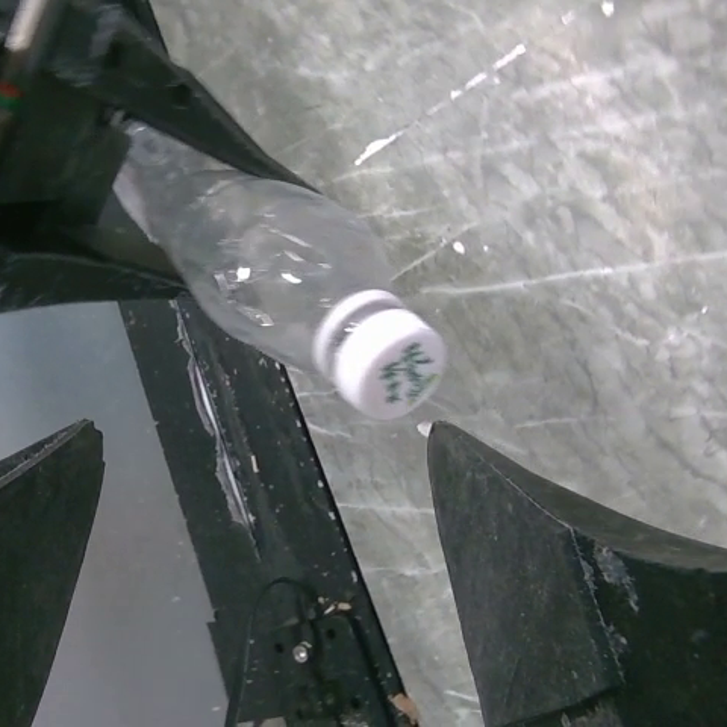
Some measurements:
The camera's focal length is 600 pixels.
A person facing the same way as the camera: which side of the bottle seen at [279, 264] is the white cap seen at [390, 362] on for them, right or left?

right

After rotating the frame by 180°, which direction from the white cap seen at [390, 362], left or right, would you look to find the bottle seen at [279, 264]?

right

